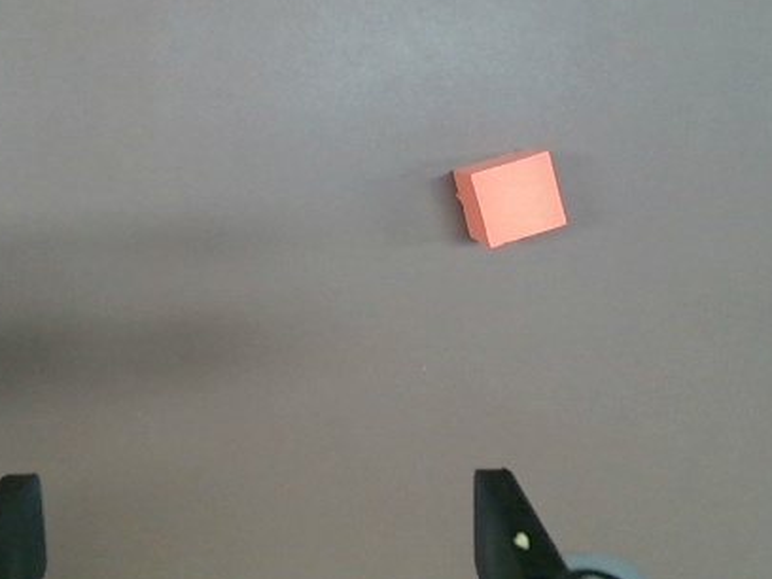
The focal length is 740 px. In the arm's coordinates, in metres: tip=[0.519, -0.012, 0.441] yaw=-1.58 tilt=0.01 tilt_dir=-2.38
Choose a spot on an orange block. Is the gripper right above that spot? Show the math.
Orange block: at (508, 193)
Spot straight below the gripper: (287, 221)
Offset right in the image ≈ 0.166 m
Offset up in the image ≈ 0.026 m
Image right, in the arm's axes = (cos(yaw), sin(yaw)) = (cos(-1.58), sin(-1.58)) = (-0.009, -1.000)
Image up, in the arm's axes = (-sin(yaw), cos(yaw)) = (1.000, -0.009)
Move = offset right × image right + offset up × image up = 0.166 × (-0.009, -1.000) + 0.026 × (1.000, -0.009) = (0.025, -0.166) m
New position = tip + move = (0.519, -0.012) + (0.025, -0.166) = (0.544, -0.178) m
Length of the move = √(0.025² + (-0.166)²) = 0.168 m
Lined up (within 0.02 m)? 0.168 ≥ 0.02, so no
